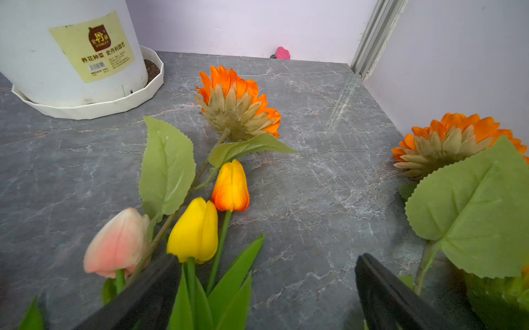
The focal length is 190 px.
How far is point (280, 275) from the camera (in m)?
0.149
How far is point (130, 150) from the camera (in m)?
0.206
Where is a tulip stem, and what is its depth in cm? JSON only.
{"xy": [212, 281], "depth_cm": 13.2}
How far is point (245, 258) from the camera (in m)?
0.143
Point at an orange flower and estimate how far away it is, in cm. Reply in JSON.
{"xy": [234, 107], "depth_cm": 18.0}
